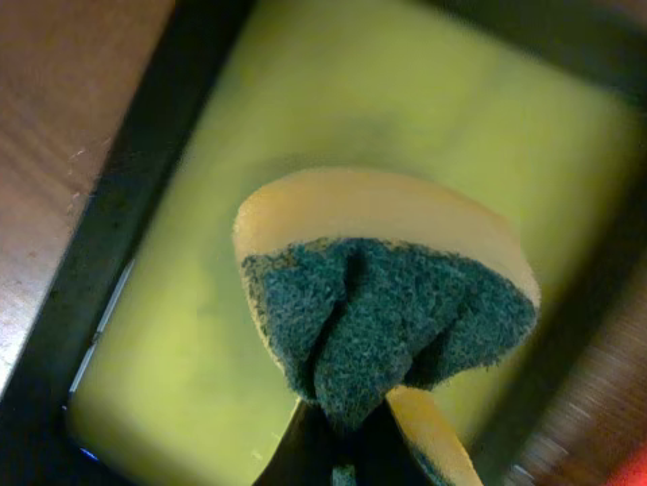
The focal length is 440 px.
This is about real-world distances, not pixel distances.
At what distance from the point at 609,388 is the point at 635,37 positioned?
0.135 m

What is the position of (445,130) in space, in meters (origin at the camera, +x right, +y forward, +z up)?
(0.052, 0.182, 0.047)

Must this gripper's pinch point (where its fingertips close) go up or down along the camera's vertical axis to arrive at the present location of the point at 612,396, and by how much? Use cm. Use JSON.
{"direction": "down", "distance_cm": 3.0}

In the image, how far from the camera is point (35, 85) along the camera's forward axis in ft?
0.746

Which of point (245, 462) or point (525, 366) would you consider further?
point (245, 462)

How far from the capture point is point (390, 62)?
0.185 m

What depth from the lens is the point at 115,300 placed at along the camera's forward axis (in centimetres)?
21.5

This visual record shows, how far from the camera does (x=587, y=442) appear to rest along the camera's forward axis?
17.8cm

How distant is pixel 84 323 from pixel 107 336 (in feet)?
0.056

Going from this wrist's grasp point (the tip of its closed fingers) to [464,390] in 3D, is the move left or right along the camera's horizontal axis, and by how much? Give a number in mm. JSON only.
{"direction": "right", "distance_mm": 56}

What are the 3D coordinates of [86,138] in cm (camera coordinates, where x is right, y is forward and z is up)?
(-11.6, 22.2, 5.2)

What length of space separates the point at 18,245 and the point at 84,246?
0.078m

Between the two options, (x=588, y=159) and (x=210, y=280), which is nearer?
(x=588, y=159)

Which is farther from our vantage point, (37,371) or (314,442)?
(37,371)

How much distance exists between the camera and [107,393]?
8.67 inches

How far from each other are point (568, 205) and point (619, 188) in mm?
21

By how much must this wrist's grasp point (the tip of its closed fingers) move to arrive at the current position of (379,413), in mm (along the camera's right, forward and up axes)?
(5, -21, 5)

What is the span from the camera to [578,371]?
17.7 cm

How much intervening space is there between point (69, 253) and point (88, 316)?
0.040 meters

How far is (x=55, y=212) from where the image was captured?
22.7 cm

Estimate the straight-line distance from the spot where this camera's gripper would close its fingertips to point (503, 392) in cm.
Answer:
11.6

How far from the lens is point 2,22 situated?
231 millimetres

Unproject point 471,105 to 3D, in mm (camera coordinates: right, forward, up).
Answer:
(62, 179, 57)

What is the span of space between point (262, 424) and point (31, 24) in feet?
0.748

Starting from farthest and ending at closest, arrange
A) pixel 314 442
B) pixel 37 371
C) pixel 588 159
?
pixel 37 371 → pixel 588 159 → pixel 314 442

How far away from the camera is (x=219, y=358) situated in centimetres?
20.9

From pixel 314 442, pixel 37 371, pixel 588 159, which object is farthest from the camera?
pixel 37 371
